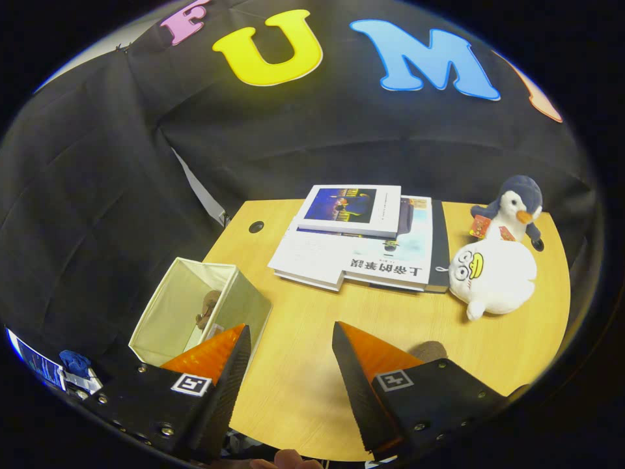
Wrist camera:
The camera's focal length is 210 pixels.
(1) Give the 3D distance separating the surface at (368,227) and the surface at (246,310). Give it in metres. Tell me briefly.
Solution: approx 0.306 meters
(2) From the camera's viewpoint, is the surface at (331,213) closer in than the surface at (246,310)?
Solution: nope
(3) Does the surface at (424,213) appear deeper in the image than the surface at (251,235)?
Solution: nope
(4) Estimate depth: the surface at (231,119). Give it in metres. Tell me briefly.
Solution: Its depth is about 0.615 meters.
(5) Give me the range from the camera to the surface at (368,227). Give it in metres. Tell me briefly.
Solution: The camera is 0.431 meters from the surface at (368,227).
